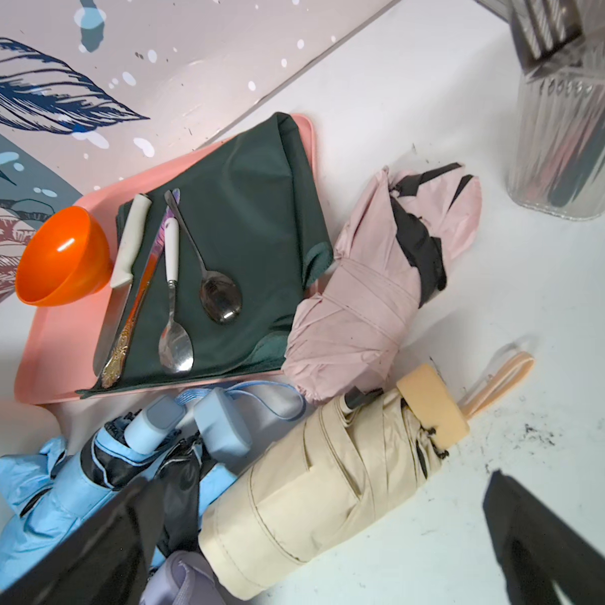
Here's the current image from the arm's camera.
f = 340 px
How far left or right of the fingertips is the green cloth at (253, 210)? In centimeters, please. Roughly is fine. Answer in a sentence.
Measured sideways from the fingers, the position of the green cloth at (253, 210) is 7 cm to the left.
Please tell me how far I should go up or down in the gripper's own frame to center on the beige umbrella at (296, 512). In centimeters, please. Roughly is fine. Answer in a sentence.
The up/down offset of the beige umbrella at (296, 512) from the tool axis, in the tool frame, is 10 cm down.
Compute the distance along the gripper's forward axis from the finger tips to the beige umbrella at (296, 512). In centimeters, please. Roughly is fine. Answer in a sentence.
Along the tool axis, the beige umbrella at (296, 512) sits beyond the tool tip by 6 cm.
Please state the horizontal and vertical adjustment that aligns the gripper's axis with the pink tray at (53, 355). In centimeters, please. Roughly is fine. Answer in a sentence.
In gripper coordinates, pointing the fingers straight at the pink tray at (53, 355) calls for a shift of 32 cm to the left and 15 cm down.
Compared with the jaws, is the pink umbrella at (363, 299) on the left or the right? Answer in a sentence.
With respect to the fingers, the pink umbrella at (363, 299) is located on the right.
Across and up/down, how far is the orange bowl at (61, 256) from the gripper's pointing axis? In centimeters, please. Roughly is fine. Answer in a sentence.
The alignment correction needed for the orange bowl at (61, 256) in the end effector's frame is 31 cm to the left and 5 cm down.
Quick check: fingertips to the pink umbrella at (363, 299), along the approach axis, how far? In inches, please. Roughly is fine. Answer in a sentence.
Looking down the gripper's axis, the fingertips are behind the pink umbrella at (363, 299) by 5 in.
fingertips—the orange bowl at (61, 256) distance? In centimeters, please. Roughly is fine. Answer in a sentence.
Measured at the fingertips, my distance to the orange bowl at (61, 256) is 44 cm.
